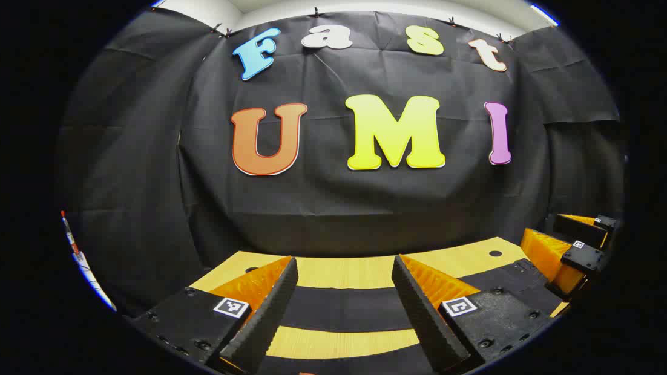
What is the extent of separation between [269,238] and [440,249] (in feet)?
2.079

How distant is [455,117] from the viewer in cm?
56.8

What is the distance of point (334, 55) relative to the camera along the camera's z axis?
0.598 metres

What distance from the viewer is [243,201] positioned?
631mm

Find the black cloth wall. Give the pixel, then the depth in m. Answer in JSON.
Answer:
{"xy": [362, 202], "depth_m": 0.609}

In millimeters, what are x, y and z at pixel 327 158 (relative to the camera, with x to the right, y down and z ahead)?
(-19, -106, 610)

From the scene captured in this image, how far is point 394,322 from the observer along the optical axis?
0.284 metres

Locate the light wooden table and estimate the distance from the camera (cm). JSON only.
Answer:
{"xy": [350, 270], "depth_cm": 54.7}

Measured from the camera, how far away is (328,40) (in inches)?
23.17

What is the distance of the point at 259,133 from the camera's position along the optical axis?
630mm

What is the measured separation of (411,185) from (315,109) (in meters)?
0.436

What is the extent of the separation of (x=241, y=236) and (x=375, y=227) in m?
0.498

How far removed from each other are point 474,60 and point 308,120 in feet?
2.781

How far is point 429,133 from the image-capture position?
0.573 metres

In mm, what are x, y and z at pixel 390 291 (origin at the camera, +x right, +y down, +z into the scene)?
(136, 297, 402)

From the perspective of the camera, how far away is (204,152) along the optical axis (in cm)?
61.4
